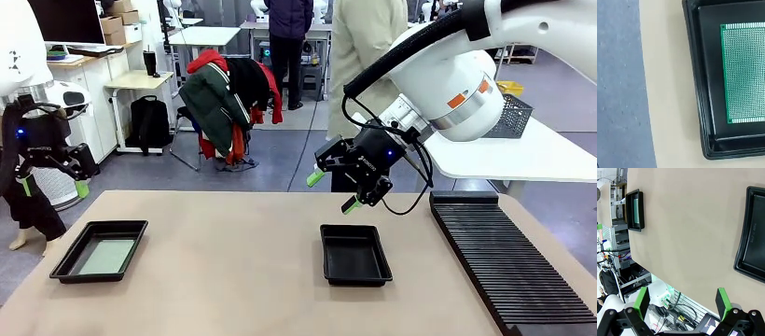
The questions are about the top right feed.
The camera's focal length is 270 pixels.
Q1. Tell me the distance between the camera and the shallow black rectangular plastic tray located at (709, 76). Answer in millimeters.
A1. 316 millimetres

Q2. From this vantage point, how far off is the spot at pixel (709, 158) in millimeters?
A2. 307 millimetres

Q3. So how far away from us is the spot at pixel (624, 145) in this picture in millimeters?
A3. 1367 millimetres

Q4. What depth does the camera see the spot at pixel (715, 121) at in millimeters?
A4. 327 millimetres

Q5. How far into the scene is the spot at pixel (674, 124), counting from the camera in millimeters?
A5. 342 millimetres

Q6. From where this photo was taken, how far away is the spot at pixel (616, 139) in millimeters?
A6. 1371 millimetres

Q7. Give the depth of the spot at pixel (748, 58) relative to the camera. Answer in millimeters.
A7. 303 millimetres

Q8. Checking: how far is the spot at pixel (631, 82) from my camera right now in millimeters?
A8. 1282 millimetres

